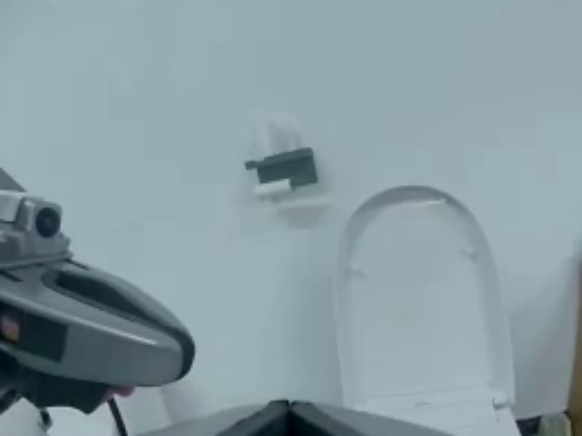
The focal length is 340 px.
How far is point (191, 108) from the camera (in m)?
1.059
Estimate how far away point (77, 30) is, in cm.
109.4
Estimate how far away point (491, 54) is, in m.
0.804
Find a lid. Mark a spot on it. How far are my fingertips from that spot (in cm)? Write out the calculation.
Where the fingertips would meet: at (266, 397), depth ≈ 10.7 cm
Lid: at (417, 289), depth ≈ 78.5 cm
Ahead = object depth - fingertip depth = 78.5 - 10.7 = 67.8 cm
Right of the fingertips ≈ 32.3 cm
Down from the fingertips ≈ 6.9 cm
Total distance = √(ahead² + right² + down²) = √(67.8² + 32.3² + 6.9²) = 75.4 cm
